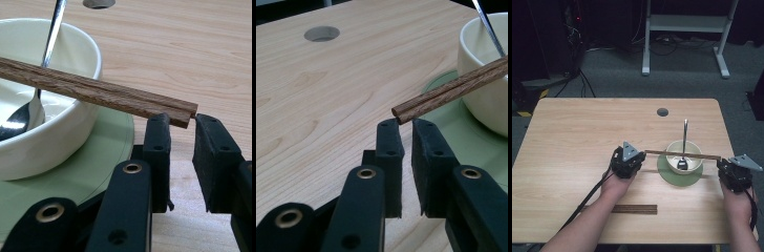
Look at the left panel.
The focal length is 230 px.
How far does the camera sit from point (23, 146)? 11.5 cm.
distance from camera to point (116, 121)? 19.9 cm.
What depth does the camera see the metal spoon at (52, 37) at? 17.6 cm.
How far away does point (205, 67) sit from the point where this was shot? 24.5 cm.
